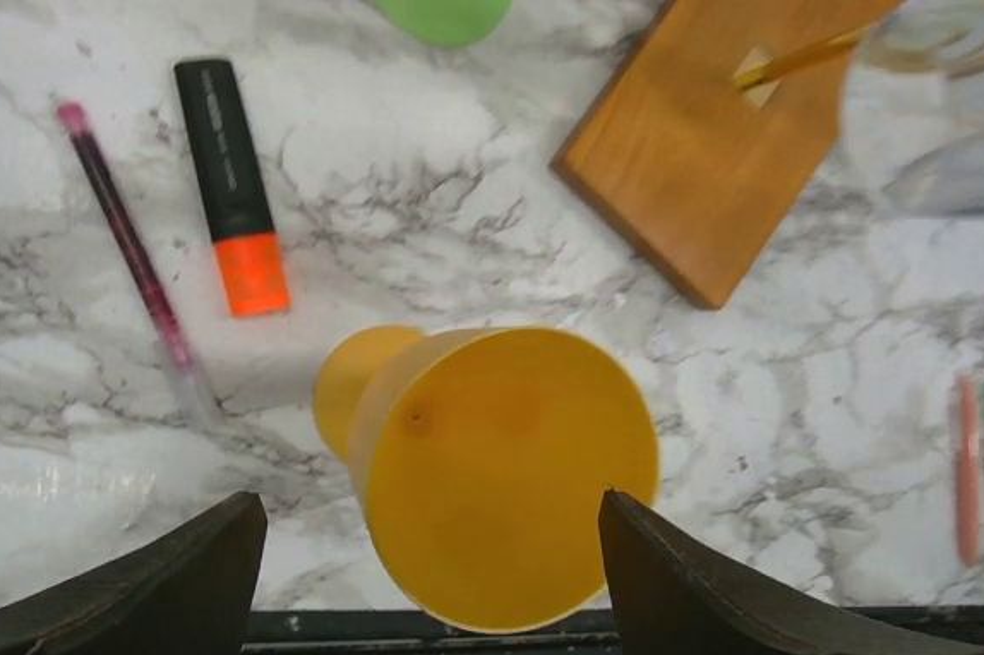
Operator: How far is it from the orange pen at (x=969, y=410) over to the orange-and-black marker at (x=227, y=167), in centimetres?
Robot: 49.3 centimetres
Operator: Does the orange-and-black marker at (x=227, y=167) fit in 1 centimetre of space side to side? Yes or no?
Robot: no
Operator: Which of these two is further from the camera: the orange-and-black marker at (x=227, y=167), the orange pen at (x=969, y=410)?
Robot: The orange pen sits farther back.
